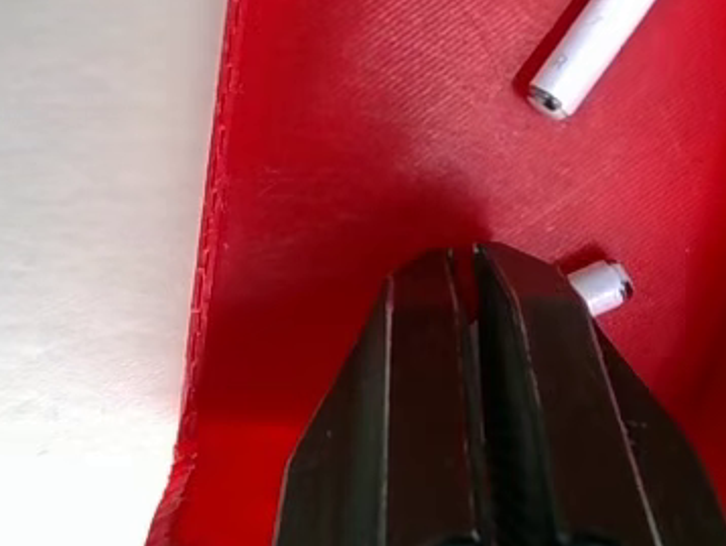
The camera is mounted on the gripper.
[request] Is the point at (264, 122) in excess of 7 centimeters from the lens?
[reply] Yes.
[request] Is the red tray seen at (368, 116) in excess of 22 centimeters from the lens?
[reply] No.
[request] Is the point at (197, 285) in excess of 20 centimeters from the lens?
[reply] No.
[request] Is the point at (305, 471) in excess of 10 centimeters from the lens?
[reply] No.
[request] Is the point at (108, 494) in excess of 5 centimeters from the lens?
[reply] Yes.
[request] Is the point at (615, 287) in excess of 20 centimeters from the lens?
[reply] No.
